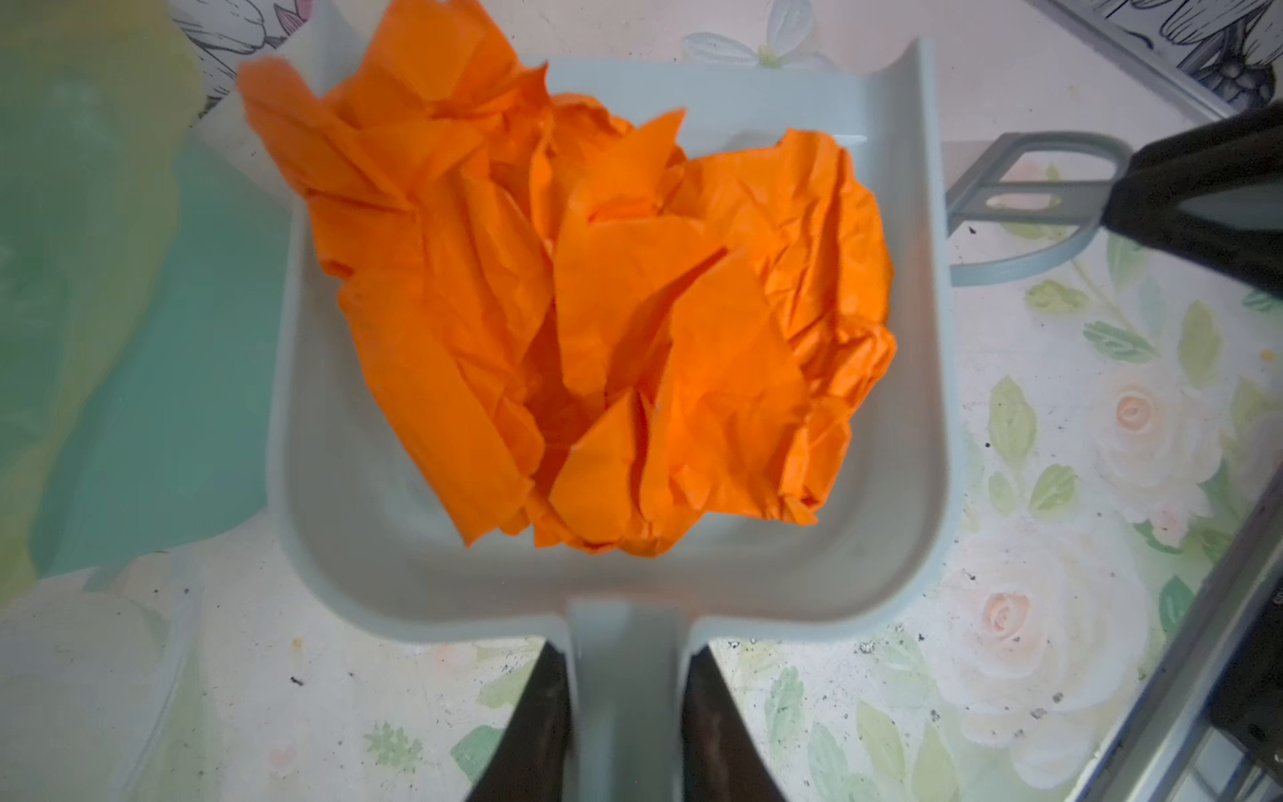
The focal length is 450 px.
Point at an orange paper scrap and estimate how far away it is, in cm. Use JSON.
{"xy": [617, 310], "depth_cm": 9.5}
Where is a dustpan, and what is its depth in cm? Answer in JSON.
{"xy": [625, 613], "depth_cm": 7.7}
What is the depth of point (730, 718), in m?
0.07
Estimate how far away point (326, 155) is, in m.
0.09
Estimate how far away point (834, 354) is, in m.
0.10
